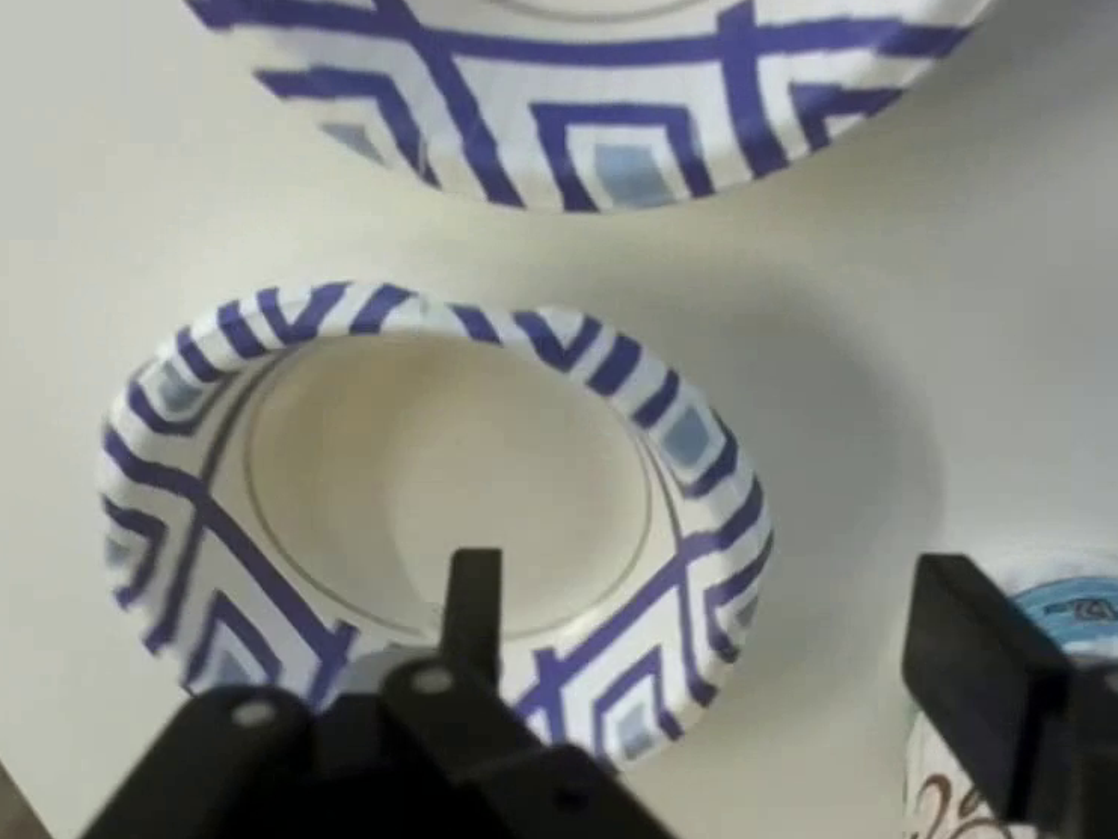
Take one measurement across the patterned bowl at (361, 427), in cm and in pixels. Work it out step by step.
Physical span ≈ 13.7 cm
Opposite edges: (103, 451), (763, 567)
Apparent span = √((763 - 103)² + (567 - 451)²) = 670 px
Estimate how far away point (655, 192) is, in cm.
16.8
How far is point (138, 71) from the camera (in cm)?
23.0
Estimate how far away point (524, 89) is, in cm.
17.9
